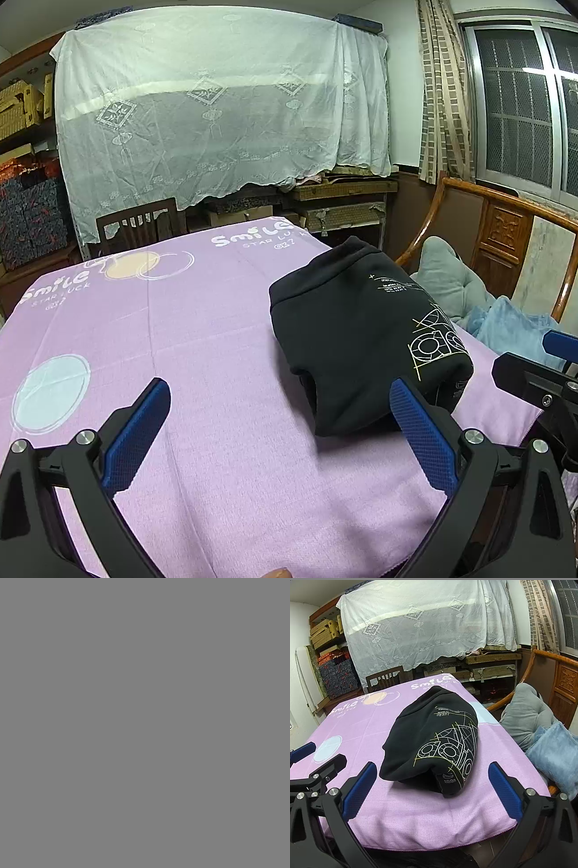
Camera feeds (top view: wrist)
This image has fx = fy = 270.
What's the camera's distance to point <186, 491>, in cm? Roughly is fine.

18 cm

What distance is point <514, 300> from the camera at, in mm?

641 mm

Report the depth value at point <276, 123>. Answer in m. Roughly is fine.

1.25 m

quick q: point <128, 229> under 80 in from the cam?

Yes

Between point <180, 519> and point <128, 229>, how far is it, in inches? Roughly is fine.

43 in

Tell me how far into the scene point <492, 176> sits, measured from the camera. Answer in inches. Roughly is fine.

46 in

